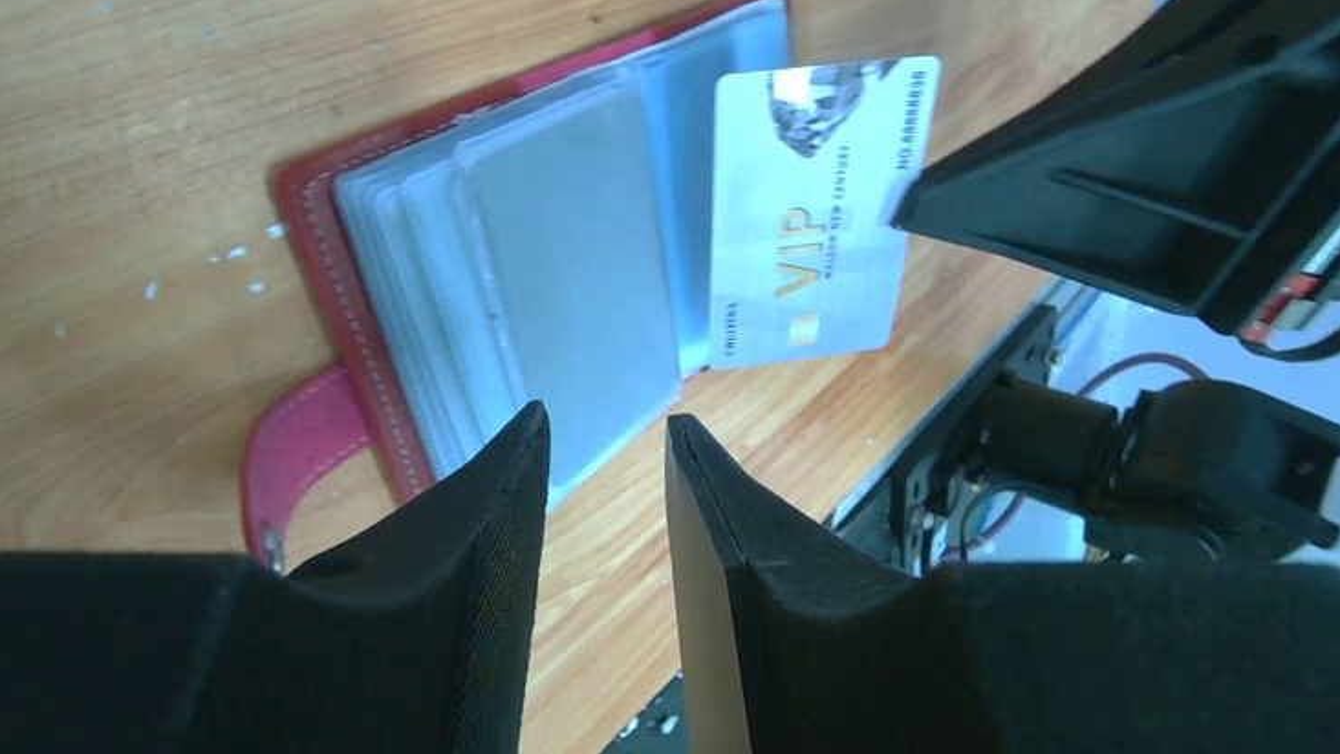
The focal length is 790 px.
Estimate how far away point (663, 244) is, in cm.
21.1
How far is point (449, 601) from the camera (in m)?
0.06
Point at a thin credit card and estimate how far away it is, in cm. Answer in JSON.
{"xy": [821, 125], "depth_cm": 19.0}
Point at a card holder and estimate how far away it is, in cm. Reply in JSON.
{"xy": [502, 220], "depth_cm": 16.6}
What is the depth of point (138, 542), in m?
0.14
